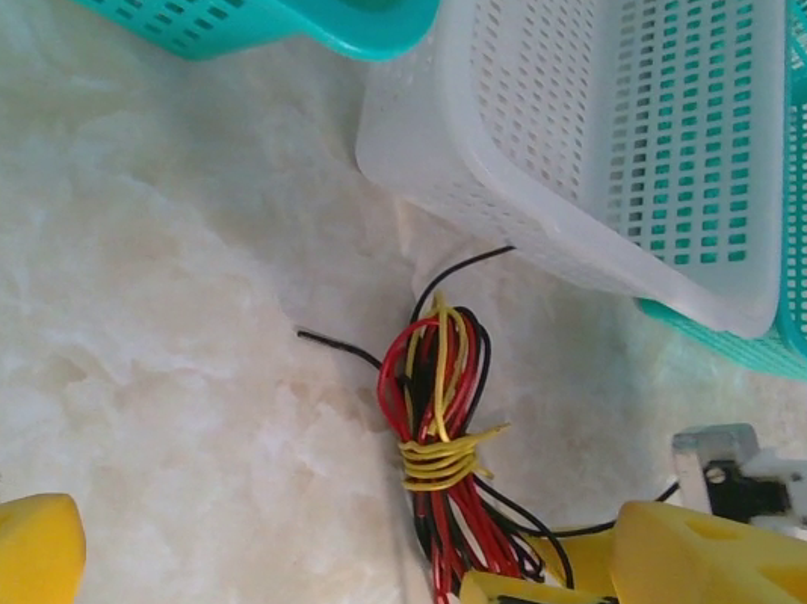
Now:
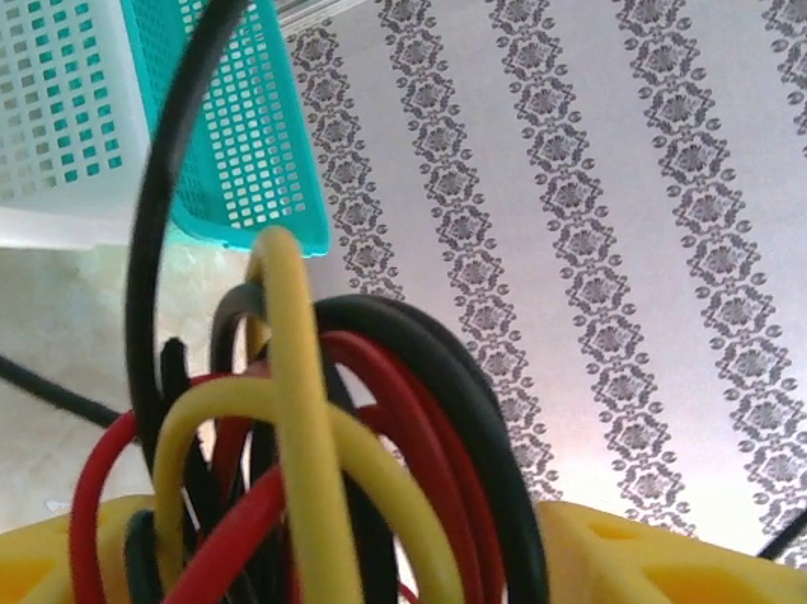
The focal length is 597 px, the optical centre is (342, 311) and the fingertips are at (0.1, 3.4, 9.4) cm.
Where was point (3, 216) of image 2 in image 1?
[669, 273]
